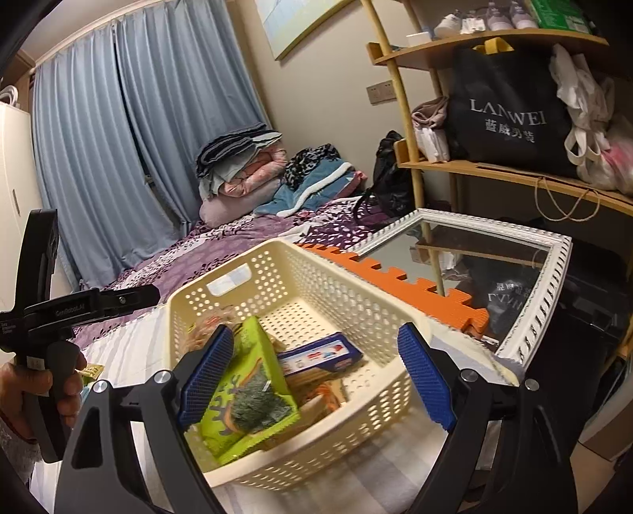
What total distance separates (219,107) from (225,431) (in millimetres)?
1954

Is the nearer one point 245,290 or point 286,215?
point 245,290

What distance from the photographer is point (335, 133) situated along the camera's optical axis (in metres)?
1.21

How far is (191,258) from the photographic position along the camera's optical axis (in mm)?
1086

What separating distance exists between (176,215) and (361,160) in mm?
1226

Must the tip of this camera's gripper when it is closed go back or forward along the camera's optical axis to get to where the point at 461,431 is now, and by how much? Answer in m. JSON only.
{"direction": "back", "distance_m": 0.083}

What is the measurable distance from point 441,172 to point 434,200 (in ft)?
0.41

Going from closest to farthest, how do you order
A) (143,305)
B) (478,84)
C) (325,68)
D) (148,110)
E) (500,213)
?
(143,305) → (478,84) → (500,213) → (325,68) → (148,110)

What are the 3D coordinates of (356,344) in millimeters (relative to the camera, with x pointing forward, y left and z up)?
(263, -46, -94)

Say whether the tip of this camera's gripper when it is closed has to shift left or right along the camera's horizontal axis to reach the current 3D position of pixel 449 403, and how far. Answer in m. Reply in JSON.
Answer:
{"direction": "right", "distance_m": 0.043}

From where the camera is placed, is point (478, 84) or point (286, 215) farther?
point (286, 215)

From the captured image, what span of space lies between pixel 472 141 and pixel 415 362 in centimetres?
57.4

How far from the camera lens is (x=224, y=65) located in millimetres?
1281

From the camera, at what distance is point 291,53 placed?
1.10 meters

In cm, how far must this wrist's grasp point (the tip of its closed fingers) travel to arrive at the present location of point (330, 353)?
12.4

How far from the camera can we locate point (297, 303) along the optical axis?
37.8 centimetres

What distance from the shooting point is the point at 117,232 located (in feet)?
4.06

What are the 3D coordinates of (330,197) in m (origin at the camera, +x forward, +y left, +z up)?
(1.181, -0.071, 0.314)

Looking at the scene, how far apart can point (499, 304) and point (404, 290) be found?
5.54 inches

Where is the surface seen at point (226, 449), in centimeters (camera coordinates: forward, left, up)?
(13.0, 6.6, -13.9)

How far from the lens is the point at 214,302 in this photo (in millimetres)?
336

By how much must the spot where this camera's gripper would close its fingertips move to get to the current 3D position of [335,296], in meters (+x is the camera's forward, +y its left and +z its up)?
(0.123, -0.019, -0.001)

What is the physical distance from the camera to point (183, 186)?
1.47 meters

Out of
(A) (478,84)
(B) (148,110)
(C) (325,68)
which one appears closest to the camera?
(A) (478,84)

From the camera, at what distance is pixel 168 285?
2.899 ft

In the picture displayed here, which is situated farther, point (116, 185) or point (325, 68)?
point (116, 185)

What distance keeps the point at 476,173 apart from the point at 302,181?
0.96 metres
